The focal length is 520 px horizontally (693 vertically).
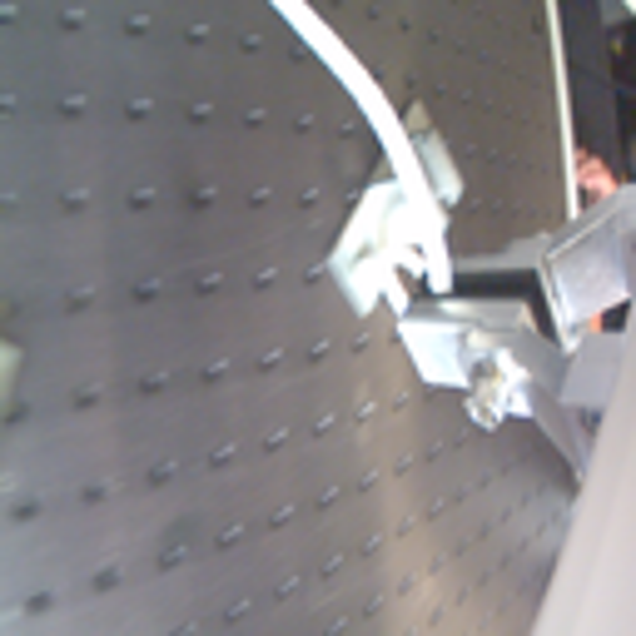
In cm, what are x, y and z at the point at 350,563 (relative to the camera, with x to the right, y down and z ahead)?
(1.7, 8.7, 23.4)

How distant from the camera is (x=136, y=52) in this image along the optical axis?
17.5cm

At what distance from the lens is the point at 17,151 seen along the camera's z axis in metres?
0.15

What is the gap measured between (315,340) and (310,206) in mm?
43

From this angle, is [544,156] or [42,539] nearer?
[42,539]

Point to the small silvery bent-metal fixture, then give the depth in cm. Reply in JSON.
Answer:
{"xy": [395, 211], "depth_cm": 23.8}

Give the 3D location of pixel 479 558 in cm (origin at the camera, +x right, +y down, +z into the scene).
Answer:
(10.3, 11.2, 29.9)

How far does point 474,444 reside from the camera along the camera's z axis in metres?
0.29

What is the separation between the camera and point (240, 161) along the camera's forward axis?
20.1 centimetres

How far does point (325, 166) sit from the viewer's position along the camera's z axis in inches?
8.97

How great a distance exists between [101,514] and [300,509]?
8.5 cm

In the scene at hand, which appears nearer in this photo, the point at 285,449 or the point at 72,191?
the point at 72,191

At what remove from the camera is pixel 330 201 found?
229mm

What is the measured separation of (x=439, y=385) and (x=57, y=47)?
218mm

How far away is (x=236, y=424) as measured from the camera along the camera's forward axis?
7.83 inches

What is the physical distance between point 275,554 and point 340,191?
0.12 metres

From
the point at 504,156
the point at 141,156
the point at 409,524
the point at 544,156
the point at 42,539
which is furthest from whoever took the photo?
the point at 544,156

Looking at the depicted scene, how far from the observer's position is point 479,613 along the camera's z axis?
30.1 centimetres
